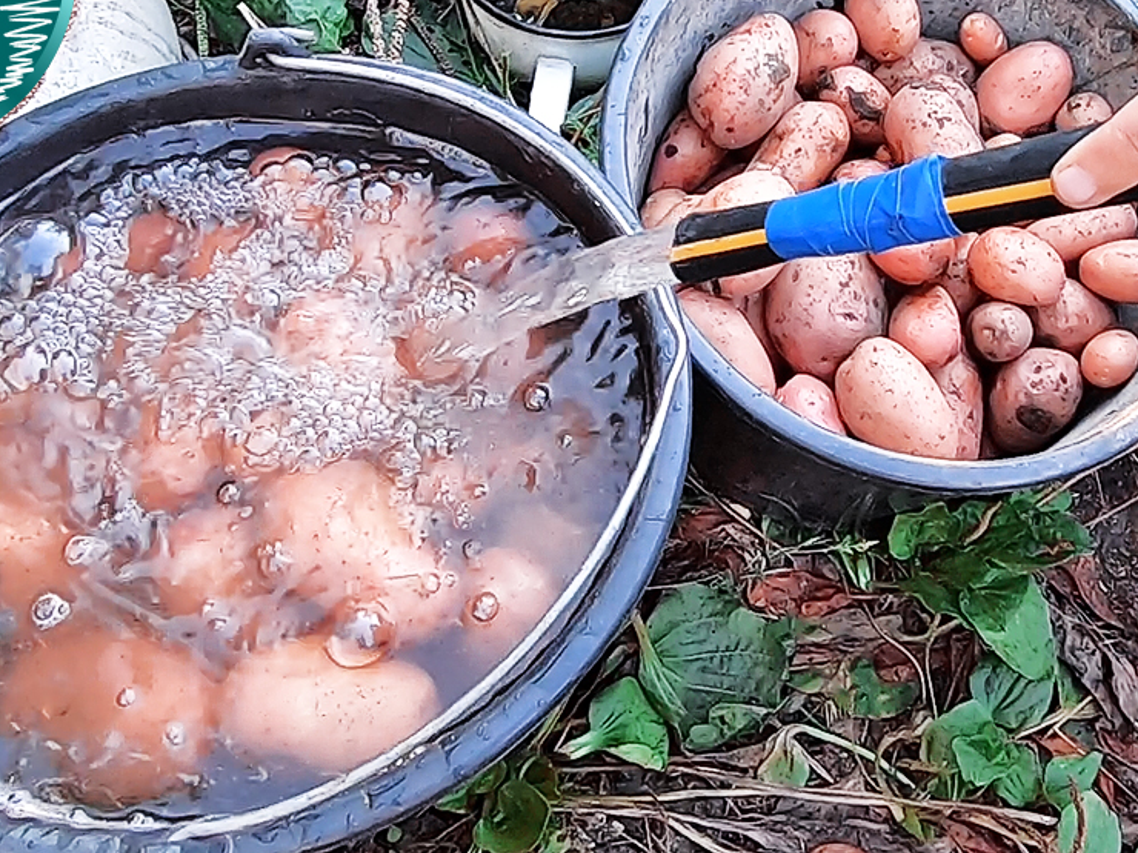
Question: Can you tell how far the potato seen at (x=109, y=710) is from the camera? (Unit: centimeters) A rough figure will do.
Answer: 59 cm

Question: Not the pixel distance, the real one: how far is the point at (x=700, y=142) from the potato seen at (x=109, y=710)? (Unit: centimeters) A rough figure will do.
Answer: 34 cm

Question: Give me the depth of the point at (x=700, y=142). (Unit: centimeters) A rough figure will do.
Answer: 81 cm

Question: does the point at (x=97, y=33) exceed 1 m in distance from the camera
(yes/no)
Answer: No

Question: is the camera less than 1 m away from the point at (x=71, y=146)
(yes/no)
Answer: Yes

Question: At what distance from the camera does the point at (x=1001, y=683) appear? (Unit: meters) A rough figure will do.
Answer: 0.75 m

